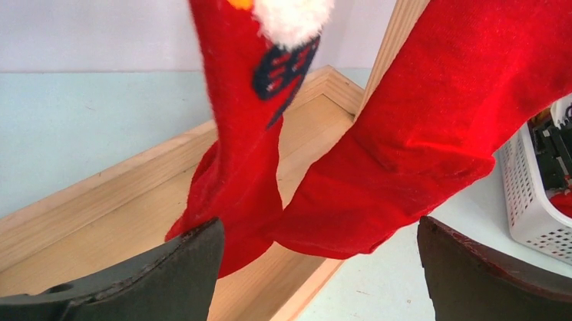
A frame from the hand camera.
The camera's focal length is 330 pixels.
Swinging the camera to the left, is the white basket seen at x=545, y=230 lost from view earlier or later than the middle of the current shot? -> earlier
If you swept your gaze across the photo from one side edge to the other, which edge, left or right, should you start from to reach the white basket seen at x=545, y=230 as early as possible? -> right
